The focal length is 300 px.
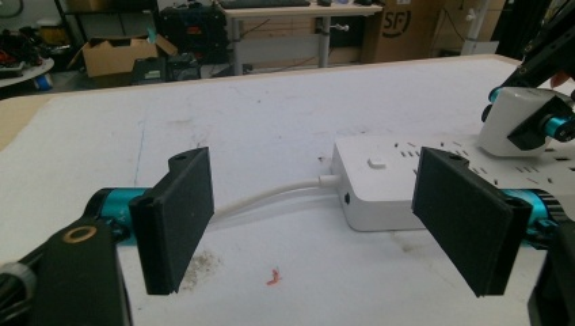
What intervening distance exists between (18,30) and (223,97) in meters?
3.100

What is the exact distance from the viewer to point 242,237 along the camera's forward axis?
0.209 meters

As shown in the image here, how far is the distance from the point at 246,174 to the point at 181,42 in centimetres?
269.1

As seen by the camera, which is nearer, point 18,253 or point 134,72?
point 18,253

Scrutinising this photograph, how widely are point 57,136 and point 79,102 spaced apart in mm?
98

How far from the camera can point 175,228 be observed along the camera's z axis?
7.5cm

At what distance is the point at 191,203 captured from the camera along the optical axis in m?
0.086

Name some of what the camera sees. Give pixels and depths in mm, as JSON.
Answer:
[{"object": "charger", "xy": [510, 122], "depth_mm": 228}]

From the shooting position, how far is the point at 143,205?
68mm

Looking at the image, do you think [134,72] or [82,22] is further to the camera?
[82,22]

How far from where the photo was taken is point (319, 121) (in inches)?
14.07

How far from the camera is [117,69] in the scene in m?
2.149

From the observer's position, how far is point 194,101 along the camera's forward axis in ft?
1.327

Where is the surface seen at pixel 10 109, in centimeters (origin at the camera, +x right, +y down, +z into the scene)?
(-37.1, -7.2, 39.1)

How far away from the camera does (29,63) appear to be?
7.303ft

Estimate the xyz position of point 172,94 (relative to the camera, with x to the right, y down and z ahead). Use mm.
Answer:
(-165, -98, 421)

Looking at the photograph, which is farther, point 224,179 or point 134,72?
point 134,72

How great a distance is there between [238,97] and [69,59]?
9.559 ft
